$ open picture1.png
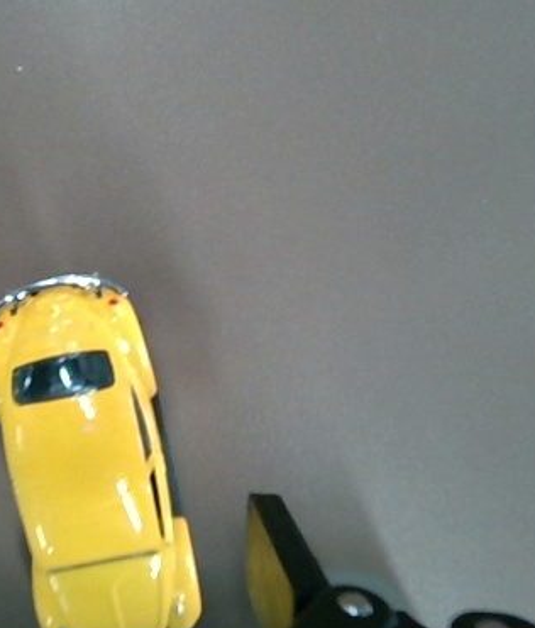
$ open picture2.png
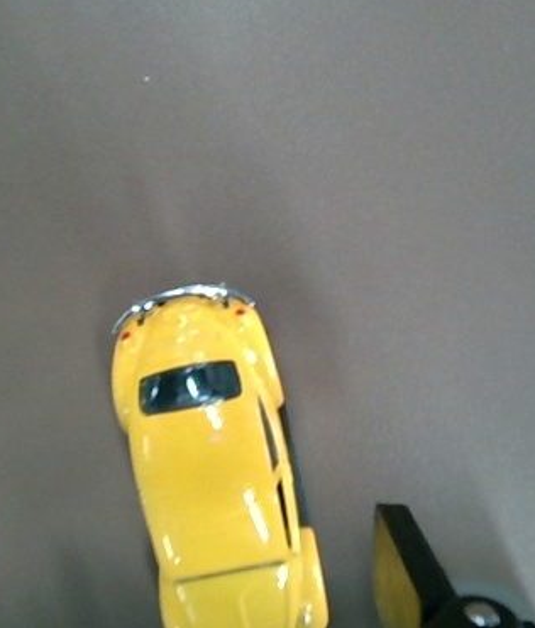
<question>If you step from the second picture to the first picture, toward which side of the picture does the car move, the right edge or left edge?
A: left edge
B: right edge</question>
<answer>A</answer>
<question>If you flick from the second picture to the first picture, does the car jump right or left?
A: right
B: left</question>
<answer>B</answer>
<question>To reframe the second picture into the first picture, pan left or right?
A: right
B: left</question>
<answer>A</answer>
